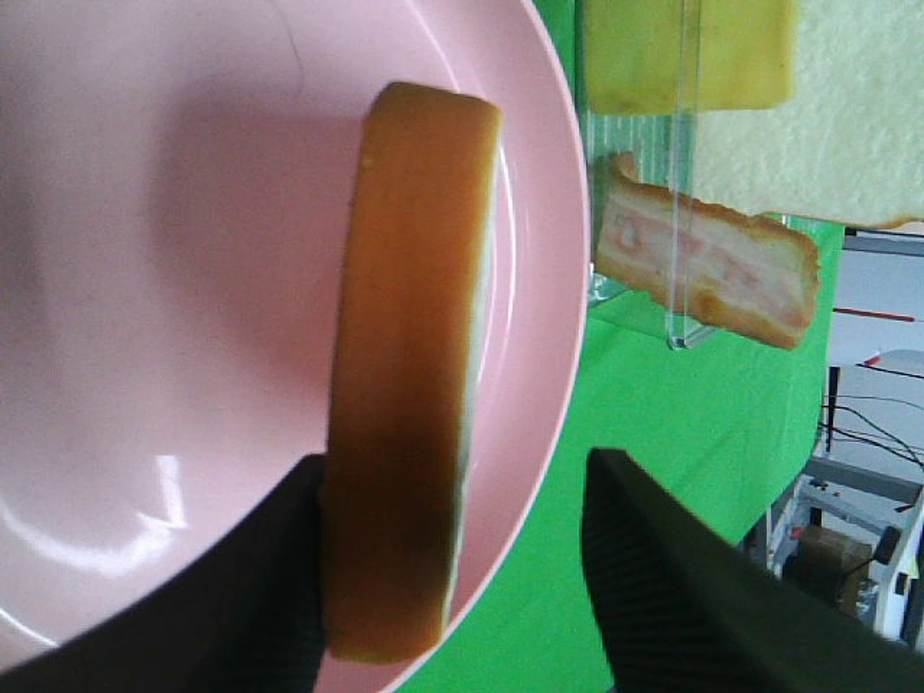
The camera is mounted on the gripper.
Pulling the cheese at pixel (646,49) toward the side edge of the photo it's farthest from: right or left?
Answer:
left
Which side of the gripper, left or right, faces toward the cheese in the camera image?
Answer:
right
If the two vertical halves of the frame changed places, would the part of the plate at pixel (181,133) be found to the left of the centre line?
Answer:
no
